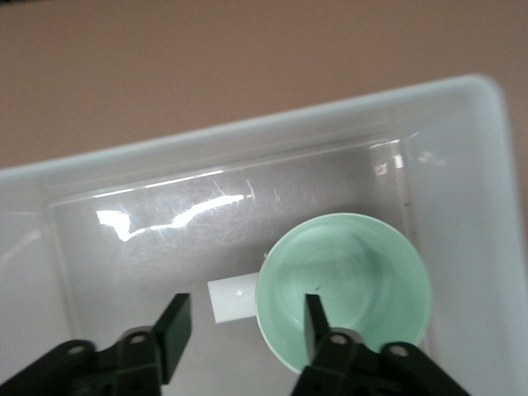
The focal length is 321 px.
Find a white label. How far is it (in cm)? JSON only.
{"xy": [233, 298], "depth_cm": 26.5}
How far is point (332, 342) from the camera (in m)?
0.11
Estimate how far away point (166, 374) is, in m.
0.12
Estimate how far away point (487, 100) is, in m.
0.16
